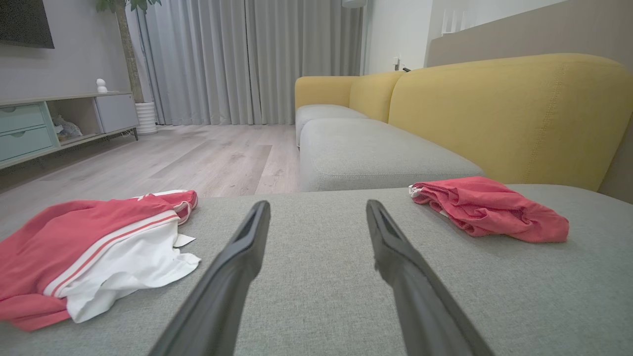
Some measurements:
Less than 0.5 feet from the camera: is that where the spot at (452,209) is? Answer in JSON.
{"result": false}

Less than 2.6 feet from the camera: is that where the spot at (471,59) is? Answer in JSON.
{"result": false}

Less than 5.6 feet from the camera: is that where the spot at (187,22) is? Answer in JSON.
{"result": false}

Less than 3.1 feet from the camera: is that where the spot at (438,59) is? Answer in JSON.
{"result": false}

